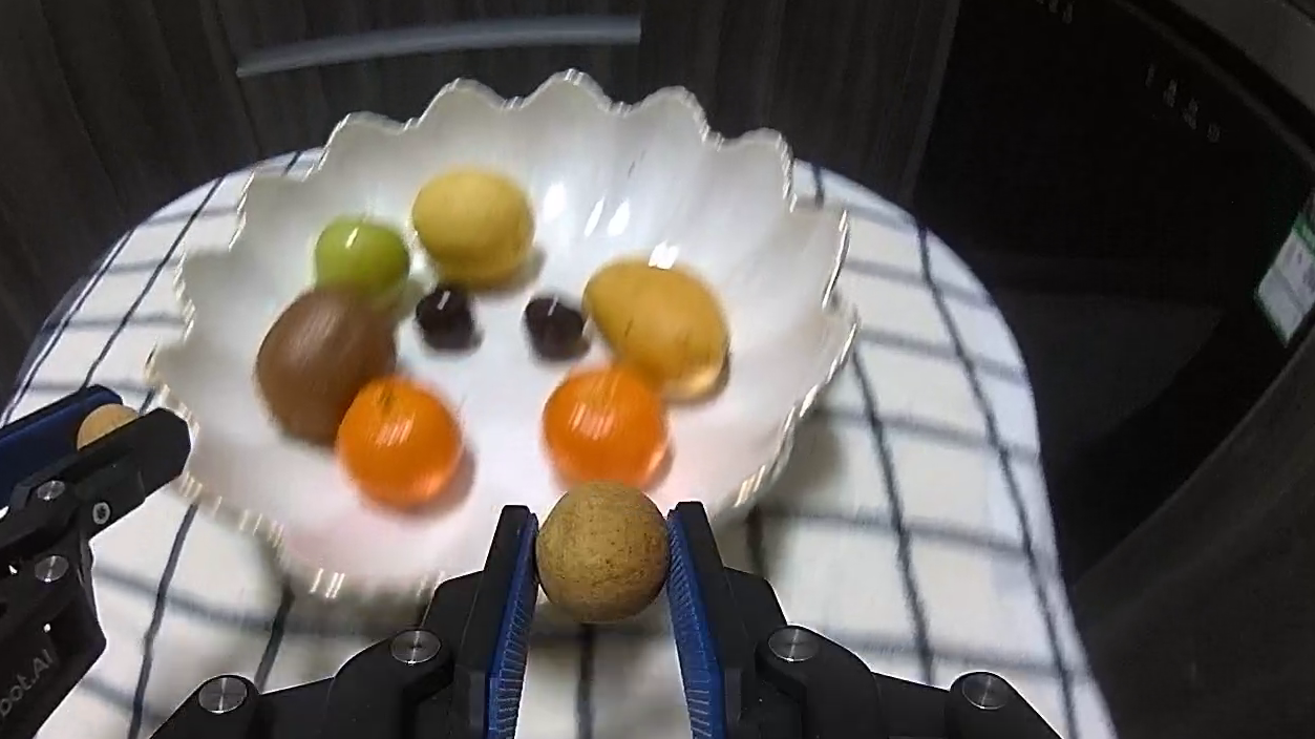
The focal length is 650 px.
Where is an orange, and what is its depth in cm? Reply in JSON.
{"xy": [400, 438], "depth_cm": 22.0}
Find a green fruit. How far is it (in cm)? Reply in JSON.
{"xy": [359, 253], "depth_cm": 27.9}
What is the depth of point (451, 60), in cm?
78.2
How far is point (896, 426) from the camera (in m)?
0.264
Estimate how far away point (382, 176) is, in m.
0.331
